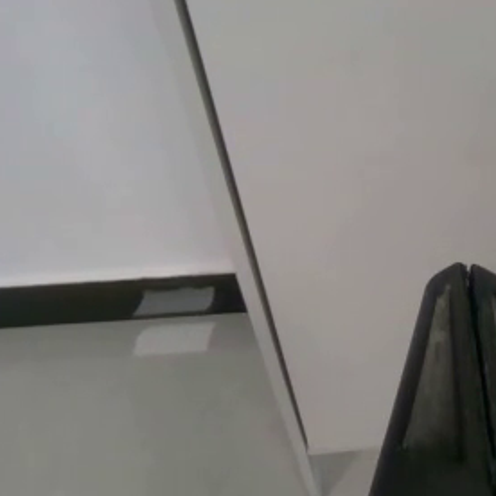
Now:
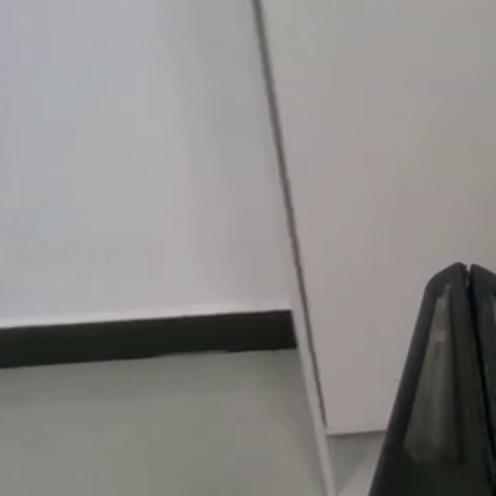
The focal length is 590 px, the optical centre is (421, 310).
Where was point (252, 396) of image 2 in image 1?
[227, 373]
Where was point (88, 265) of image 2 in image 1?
[25, 220]
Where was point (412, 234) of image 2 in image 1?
[418, 240]
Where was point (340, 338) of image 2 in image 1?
[323, 359]
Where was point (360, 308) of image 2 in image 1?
[348, 326]
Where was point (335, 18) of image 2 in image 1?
out of view
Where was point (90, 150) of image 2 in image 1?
[6, 83]
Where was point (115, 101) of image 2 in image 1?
[29, 20]
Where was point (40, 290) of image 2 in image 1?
out of view
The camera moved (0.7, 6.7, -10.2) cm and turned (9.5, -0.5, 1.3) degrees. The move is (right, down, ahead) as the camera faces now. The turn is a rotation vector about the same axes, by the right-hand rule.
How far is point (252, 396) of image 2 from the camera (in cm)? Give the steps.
Match in image 1: (227, 373)
Lens distortion: small
With the camera's turn undone = (227, 373) rotated by (-9.5, 0.5, -1.3) degrees = (229, 479)
Shift in y = 479 - 396 = 83 px
Pixels from centre = 479 - 310 = 169 px
Depth = (focal length * move down - pixels from centre * move ahead) / shift = (590 * 6.7 - 169 * (-10.2)) / 83 = (3953 - (-1723.8)) / 83 = 5676.8 / 83 = 68.4 cm
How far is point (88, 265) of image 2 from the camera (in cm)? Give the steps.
Match in image 1: (25, 220)
Lens distortion: too large to triangulate
Estimated depth: about 65.2 cm
